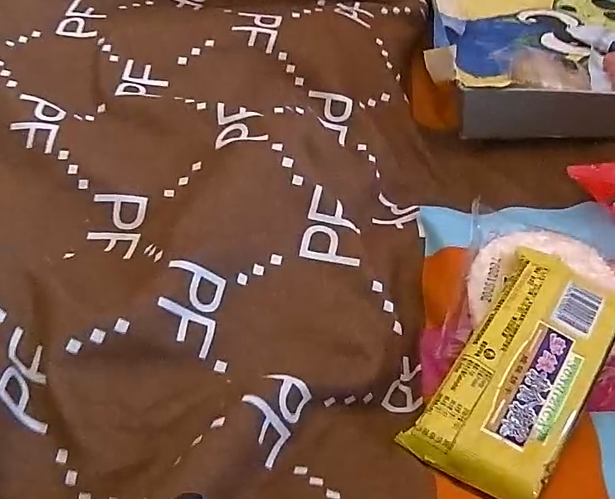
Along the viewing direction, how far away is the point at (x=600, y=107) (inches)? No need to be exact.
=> Around 12 inches.
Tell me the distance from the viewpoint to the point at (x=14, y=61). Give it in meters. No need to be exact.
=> Its depth is about 0.29 meters.
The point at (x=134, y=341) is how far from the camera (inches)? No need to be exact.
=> Looks like 8 inches.
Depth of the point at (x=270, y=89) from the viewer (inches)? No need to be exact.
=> It's about 13 inches away.
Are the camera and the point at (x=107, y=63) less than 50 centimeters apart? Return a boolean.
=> True
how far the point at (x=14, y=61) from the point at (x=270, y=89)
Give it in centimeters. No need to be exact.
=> Estimated: 14 centimeters.
